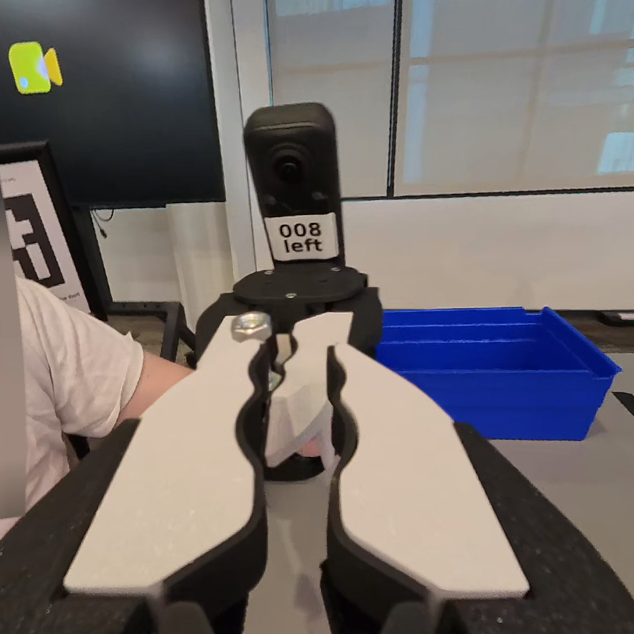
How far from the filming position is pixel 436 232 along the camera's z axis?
289.5cm

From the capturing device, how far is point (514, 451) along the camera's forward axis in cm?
51.0

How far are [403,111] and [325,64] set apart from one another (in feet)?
1.709

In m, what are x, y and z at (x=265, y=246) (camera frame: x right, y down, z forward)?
(-0.354, -0.439, 3.044)

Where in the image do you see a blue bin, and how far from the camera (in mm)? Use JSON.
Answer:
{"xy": [494, 383], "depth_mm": 494}

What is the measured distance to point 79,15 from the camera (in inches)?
59.69

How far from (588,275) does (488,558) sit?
3.282m

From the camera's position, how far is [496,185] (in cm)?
284.1

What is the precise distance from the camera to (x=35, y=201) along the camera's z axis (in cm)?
72.0

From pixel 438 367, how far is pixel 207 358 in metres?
0.571

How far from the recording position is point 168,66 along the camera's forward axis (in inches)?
60.46

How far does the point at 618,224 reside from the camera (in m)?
2.765

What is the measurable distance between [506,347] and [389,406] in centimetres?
65.8

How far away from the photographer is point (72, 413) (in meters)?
0.406

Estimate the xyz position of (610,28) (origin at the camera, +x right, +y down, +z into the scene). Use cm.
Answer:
(150.5, -143.8, 256.1)
